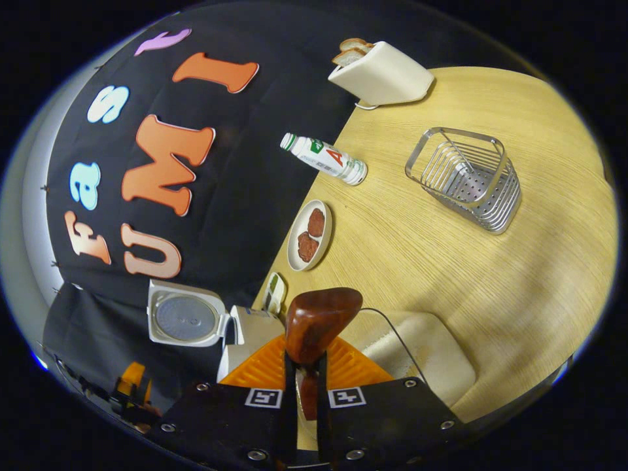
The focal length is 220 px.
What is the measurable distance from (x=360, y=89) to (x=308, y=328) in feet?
1.761

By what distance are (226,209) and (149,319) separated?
20.25 inches

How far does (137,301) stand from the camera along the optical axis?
32.23 inches

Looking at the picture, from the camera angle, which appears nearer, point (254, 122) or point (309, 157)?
point (309, 157)

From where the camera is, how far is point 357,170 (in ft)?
1.394

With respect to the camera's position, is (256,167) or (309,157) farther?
(256,167)

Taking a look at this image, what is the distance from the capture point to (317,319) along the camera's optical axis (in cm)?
7.8

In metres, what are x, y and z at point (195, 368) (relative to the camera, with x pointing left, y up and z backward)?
(0.569, -0.741, -0.706)

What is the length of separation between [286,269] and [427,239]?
507mm

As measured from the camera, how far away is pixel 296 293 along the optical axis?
1.924ft

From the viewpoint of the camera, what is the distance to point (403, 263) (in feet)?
1.009

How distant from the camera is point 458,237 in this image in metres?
0.234

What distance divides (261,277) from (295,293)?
43.8cm

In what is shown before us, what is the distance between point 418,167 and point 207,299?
0.617m

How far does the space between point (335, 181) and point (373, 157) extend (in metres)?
0.157

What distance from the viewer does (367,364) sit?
9.0cm

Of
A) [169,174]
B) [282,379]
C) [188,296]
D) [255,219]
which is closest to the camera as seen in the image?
[282,379]

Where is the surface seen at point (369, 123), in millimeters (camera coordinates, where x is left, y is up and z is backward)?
(-161, 362, -505)

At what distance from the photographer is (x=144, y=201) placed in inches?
23.45

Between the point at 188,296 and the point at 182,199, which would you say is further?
the point at 182,199

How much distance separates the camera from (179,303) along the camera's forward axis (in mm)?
459

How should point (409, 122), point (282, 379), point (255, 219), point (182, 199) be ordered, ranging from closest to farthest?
point (282, 379) → point (409, 122) → point (182, 199) → point (255, 219)

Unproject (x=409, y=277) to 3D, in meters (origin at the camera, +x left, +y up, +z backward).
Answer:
(-0.145, -0.070, -0.288)
